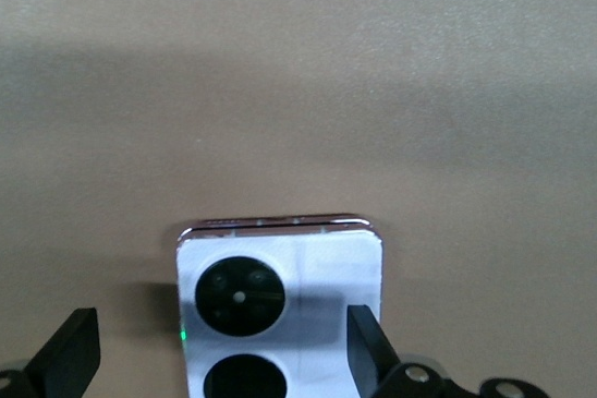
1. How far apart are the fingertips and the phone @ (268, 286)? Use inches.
1.2 inches
